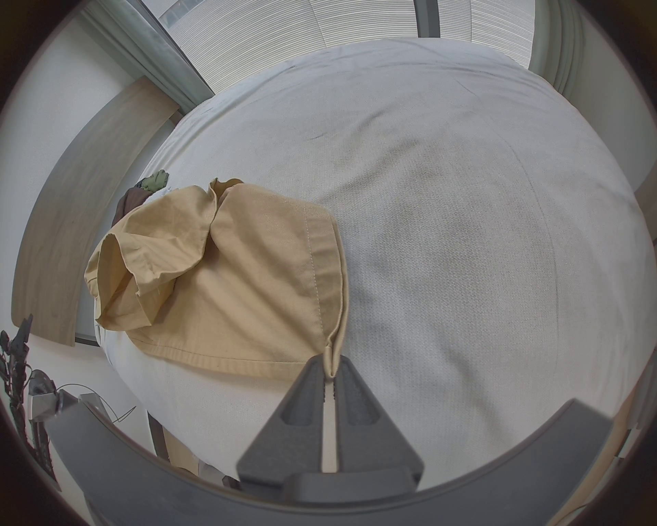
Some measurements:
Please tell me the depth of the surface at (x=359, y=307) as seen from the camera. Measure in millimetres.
Roughly 134 mm.
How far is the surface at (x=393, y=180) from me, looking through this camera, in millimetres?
Roughly 158 mm.
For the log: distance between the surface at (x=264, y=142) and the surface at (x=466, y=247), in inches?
It's about 12.8 in.
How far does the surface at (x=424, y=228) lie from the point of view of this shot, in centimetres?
That's 13.5 cm.
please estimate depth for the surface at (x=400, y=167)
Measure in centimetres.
16.0 cm from the camera.
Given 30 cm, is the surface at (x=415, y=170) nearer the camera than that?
Yes
